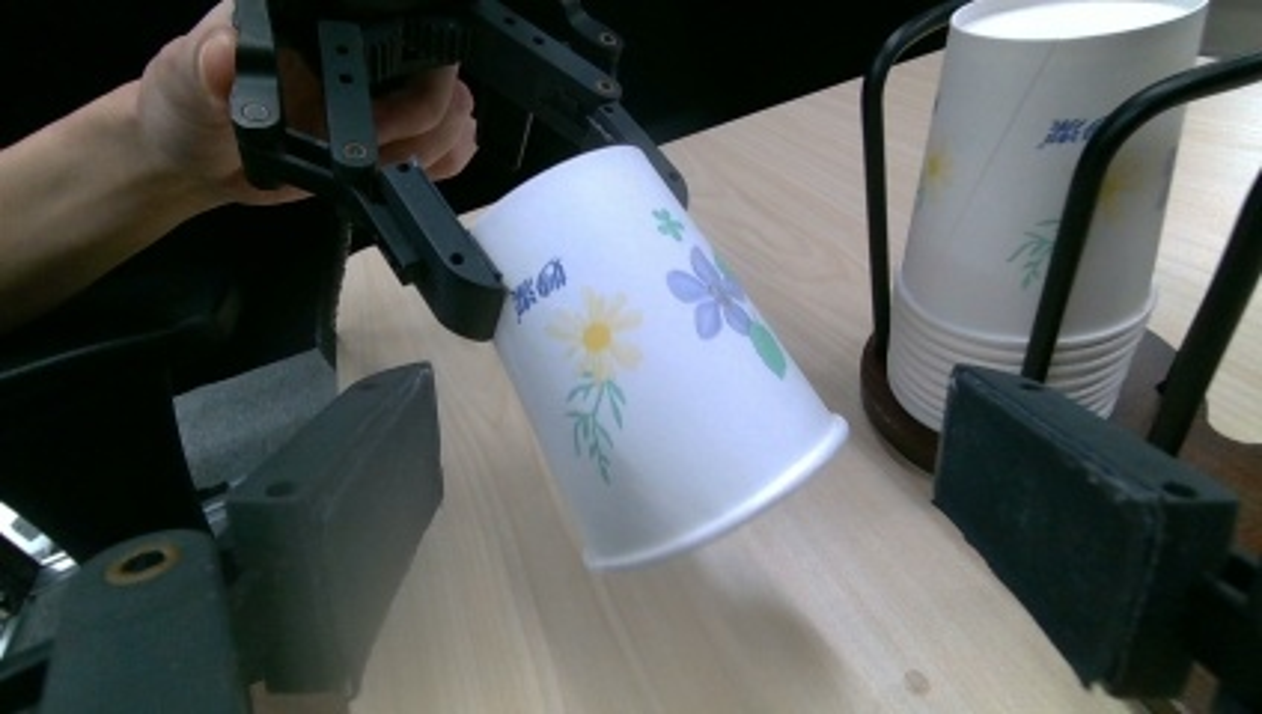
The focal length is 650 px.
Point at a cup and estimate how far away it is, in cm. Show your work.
Position in the image: (656, 349)
Endpoints: (516, 192), (737, 524)
Size in the image = √((737 − 516)² + (524 − 192)²) = 399 px
Real size ≈ 8.2 cm
Distance = focal length × real size / size in the image = 650 × 8.2 / 399 = 13.4 cm
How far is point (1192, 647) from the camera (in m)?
0.06
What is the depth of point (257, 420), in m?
1.60
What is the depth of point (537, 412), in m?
0.14
